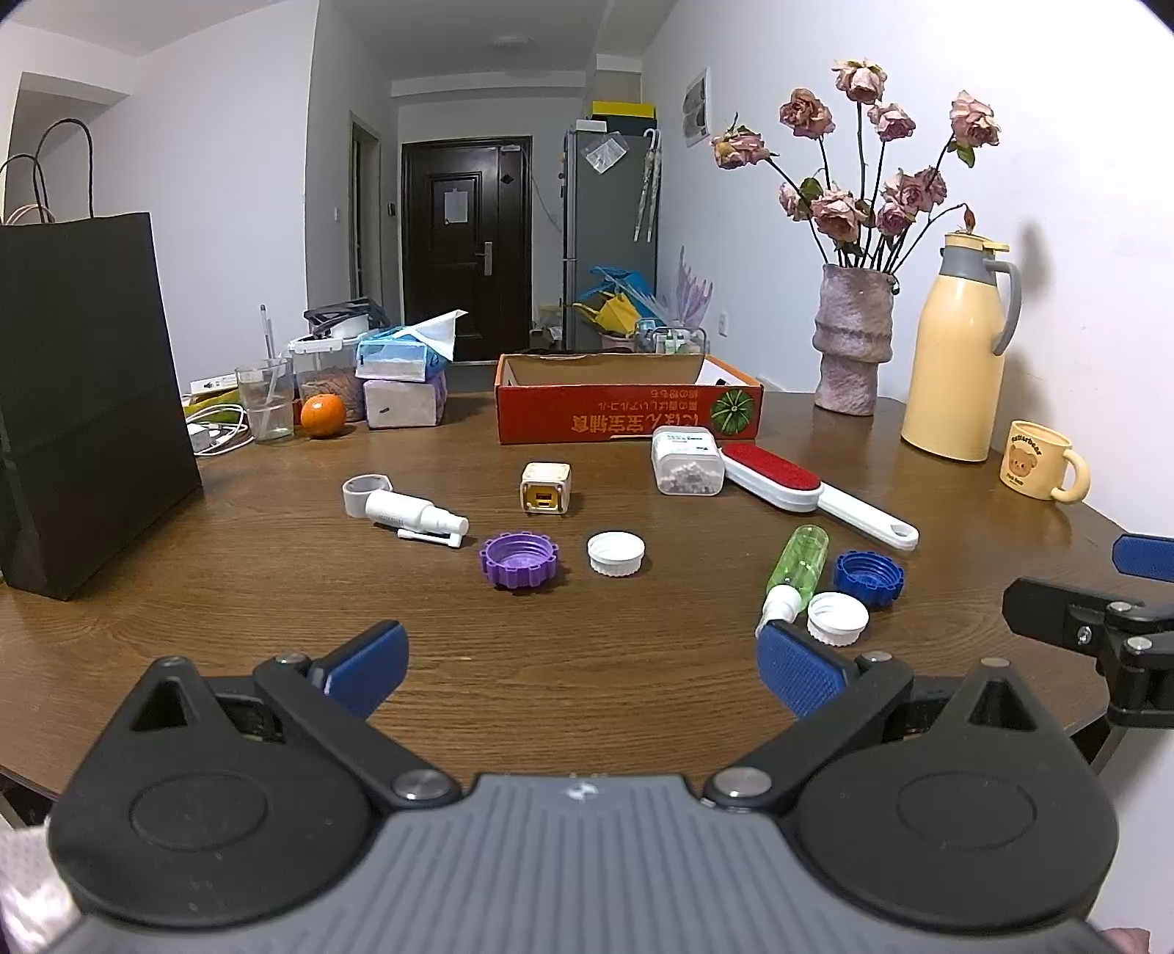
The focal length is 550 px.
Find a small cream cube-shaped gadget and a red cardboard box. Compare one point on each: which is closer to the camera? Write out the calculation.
Small cream cube-shaped gadget: at (544, 481), depth ≈ 47.4 cm
Red cardboard box: at (552, 398), depth ≈ 63.5 cm
Depths: 47.4 < 63.5
Answer: small cream cube-shaped gadget
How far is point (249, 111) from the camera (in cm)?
205.3
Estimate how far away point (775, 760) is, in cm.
6.5
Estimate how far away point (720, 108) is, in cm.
185.4
